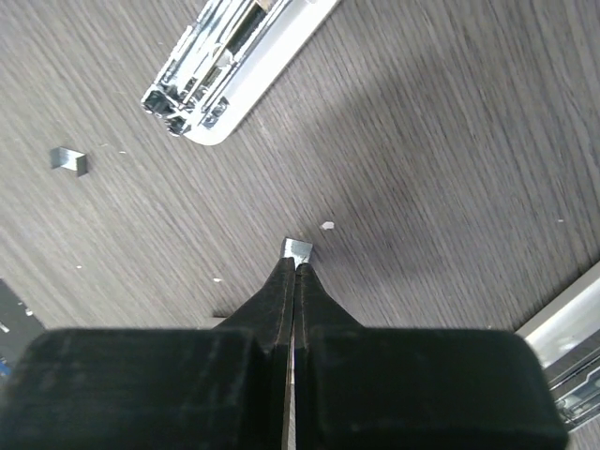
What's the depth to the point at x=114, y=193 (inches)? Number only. 6.5
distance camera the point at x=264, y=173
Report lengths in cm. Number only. 14.5
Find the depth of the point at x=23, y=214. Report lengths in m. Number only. 0.182
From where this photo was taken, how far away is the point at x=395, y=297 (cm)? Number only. 15.8
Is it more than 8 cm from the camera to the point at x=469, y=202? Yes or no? yes
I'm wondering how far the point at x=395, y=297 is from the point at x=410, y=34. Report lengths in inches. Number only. 4.0
